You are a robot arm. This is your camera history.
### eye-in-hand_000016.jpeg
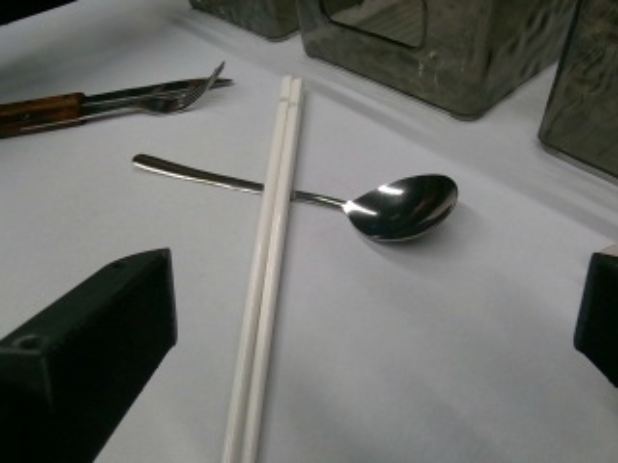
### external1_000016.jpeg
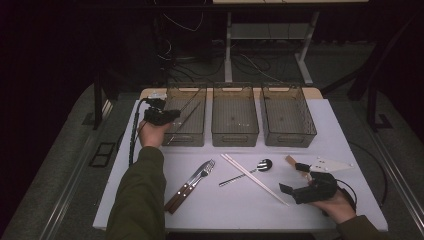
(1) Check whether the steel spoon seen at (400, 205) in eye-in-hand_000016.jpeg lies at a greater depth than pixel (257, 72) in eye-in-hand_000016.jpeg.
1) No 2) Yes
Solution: 1)
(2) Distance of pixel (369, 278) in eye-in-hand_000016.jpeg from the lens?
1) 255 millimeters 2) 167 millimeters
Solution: 2)
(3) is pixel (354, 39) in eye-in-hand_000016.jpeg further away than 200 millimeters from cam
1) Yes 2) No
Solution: 1)
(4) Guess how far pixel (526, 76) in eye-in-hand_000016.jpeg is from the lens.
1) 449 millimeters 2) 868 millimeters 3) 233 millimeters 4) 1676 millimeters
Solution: 3)
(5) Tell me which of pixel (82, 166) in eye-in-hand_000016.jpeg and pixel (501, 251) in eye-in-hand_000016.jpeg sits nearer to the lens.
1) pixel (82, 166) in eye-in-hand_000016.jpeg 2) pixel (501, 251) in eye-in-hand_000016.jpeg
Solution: 2)
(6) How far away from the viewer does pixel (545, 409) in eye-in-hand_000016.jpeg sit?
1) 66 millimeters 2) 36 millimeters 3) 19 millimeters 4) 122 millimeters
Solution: 4)
